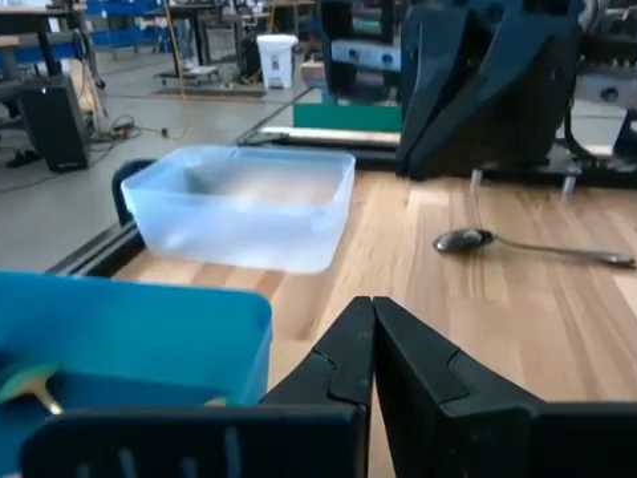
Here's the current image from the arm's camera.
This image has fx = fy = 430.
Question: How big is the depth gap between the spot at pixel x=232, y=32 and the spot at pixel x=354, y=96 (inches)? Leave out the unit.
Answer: 211.0

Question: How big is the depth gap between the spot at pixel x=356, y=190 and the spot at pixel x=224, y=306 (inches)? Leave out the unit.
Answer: 11.2

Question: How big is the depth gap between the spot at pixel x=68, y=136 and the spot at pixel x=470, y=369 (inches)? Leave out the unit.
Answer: 116.9

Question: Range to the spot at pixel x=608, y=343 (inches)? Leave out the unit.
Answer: 11.1

